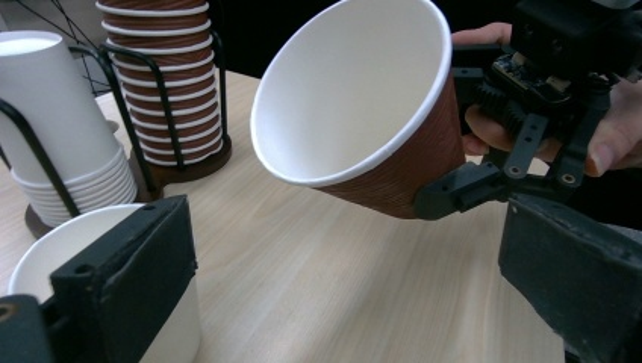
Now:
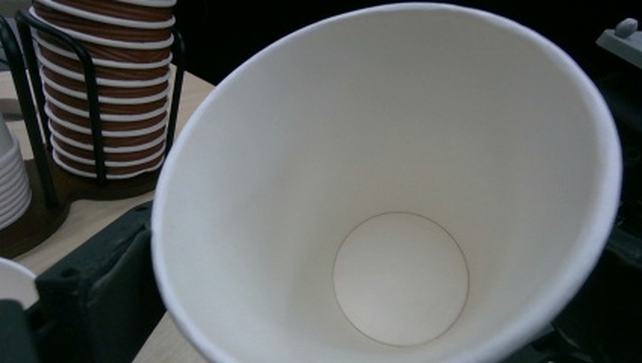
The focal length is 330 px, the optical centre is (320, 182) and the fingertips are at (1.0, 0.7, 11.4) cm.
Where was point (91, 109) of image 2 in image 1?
[165, 109]
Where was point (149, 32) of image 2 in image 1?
[194, 36]
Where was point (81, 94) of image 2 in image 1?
[155, 98]
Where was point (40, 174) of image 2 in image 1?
[140, 167]
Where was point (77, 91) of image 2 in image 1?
[152, 96]
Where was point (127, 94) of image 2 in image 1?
[188, 90]
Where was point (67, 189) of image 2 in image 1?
[159, 177]
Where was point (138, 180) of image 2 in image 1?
[208, 162]
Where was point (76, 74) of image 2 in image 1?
[149, 83]
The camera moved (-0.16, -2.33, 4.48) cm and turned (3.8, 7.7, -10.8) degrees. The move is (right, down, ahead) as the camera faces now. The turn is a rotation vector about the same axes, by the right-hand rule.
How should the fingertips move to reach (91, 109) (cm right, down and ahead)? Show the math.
In image 1: (165, 109)
Lens distortion: small
Without the rotation = (165, 109) rotated by (-3.8, -7.7, 10.8) degrees = (126, 94)
Shift in x = 126 − 91 = 35 px
Pixels from centre = 126 − 320 = -194 px
Depth = (focal length × move right − pixels from centre × move ahead) / shift = (330 × (-0.16) − (-194) × 4.48) / 35 = (-52.8 − (-869.12)) / 35 = 816.32 / 35 = 23.3 cm
Right of the camera ≈ -16.4 cm
Down from the camera ≈ -5.2 cm
From the fingertips = (right, down, depth) − fingertips = (-16.4, -5.2, 23.3) − (1.0, 0.7, 11.4) = (-17.4, -5.9, 11.9) cm
Between the fingers? no
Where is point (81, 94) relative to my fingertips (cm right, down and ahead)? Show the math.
In image 1: (155, 98)
Lens distortion: small
Without the rotation = (155, 98) rotated by (-3.8, -7.7, 10.8) degrees = (118, 80)
Shift in x = 118 − 81 = 37 px
Pixels from centre = 118 − 320 = -202 px
Depth = (focal length × move right − pixels from centre × move ahead) / shift = (330 × (-0.16) − (-202) × 4.48) / 37 = (-52.8 − (-904.96)) / 37 = 852.16 / 37 = 23.0 cm
Right of the camera ≈ -16.9 cm
Down from the camera ≈ -6.2 cm
From the fingertips = (right, down, depth) − fingertips = (-16.9, -6.2, 23.0) − (1.0, 0.7, 11.4) = (-17.9, -6.9, 11.6) cm
Between the fingers? no
